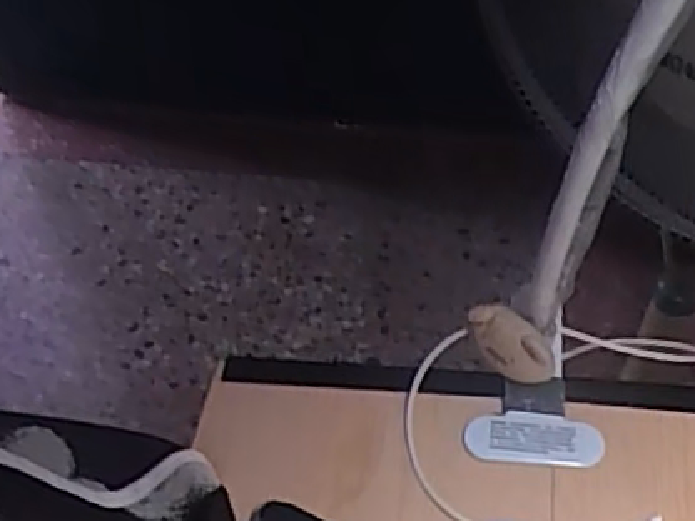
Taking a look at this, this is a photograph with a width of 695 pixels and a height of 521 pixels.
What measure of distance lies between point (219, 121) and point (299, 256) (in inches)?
11.20

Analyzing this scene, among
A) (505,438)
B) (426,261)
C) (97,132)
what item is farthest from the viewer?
(97,132)

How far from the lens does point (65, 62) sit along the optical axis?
5.422 feet

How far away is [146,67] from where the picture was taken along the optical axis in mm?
1574

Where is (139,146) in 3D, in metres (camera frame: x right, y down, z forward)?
(-0.384, -0.211, 1.759)

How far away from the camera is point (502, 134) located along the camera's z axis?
1.656m

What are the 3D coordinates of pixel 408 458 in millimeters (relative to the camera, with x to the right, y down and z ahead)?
(33, 106, 507)

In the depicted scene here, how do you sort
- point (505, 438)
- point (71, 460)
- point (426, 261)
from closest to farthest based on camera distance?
point (71, 460) < point (505, 438) < point (426, 261)

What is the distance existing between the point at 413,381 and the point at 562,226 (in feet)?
0.477

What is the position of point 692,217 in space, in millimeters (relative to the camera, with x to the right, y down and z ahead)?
(293, -36, 795)

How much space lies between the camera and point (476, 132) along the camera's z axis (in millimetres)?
1666

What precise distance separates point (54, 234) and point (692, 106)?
1.276 m

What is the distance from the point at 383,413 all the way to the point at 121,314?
109.7 cm

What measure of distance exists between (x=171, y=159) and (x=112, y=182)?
0.114 metres

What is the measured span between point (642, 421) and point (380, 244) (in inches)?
43.65

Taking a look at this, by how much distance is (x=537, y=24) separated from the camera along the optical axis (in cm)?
77.9

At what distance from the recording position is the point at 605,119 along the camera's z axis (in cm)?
36.4

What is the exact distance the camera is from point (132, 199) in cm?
169.9

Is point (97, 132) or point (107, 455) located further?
point (97, 132)

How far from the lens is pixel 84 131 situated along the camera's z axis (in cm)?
179.0

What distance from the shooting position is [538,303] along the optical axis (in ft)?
1.597

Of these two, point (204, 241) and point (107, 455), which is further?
point (204, 241)

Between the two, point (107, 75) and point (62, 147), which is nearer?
point (107, 75)
